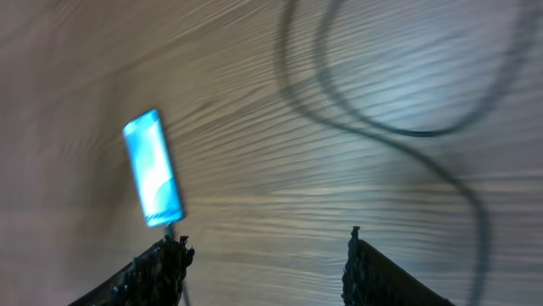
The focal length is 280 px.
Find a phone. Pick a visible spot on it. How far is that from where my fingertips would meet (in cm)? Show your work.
Where the fingertips would meet: at (268, 253), depth ≈ 9.5 cm
Phone: at (142, 131), depth ≈ 39.1 cm
Forward = object depth − fingertip depth = 39.1 − 9.5 = 29.6 cm
Right of the fingertips ≈ -18.1 cm
Down from the fingertips ≈ -6.4 cm
Total distance = √(forward² + right² + down²) = √(29.6² + (-18.1)² + (-6.4)²) = 35.3 cm
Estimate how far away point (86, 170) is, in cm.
47.8
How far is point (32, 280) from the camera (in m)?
0.598
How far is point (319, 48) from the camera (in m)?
0.276
